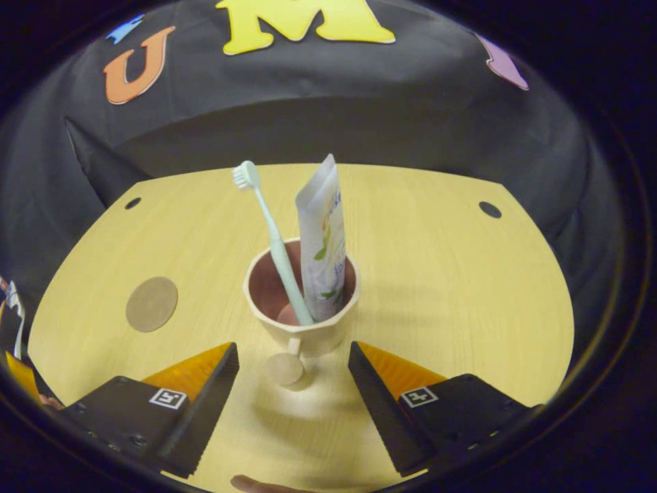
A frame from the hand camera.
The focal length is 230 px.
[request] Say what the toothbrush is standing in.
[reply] The toothbrush is standing in a cup, next to a tube.
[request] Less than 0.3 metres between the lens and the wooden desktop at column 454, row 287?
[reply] yes
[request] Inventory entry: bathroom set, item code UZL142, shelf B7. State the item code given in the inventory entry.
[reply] The item code is UZL142.
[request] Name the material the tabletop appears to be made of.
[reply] The tabletop appears to be made of light-coloured wood.
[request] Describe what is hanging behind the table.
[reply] A dark cloth with colourful letters on it hangs behind the table.
